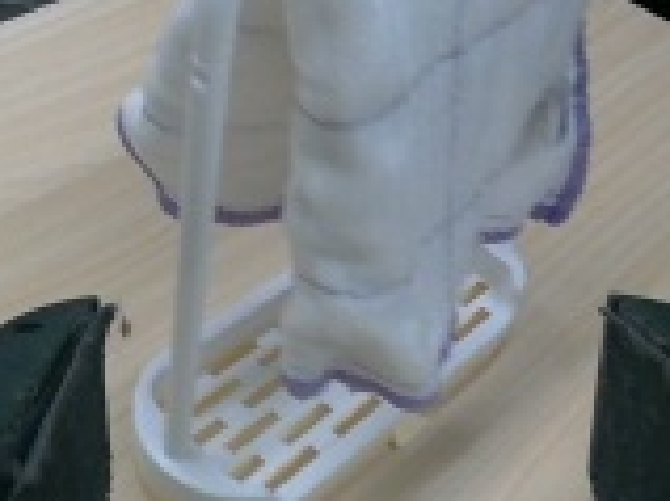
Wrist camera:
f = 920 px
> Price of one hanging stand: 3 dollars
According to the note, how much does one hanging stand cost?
One hanging stand costs 3 dollars.
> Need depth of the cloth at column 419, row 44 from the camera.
About 19.2cm.
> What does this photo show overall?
A pale cloth with purple edging hangs over a white plastic stand with a slotted oval base. The stand is on a light wood-grain surface. Dark gripper fingers are visible at the left and right edges.
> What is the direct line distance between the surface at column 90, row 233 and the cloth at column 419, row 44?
Somewhere around 20.9cm.
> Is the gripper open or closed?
The gripper is open.
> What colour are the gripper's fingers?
Very dark, almost black
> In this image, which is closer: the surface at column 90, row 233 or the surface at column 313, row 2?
The surface at column 313, row 2 is nearer the lens.
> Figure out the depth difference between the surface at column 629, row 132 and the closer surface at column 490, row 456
15.2cm, approximately.
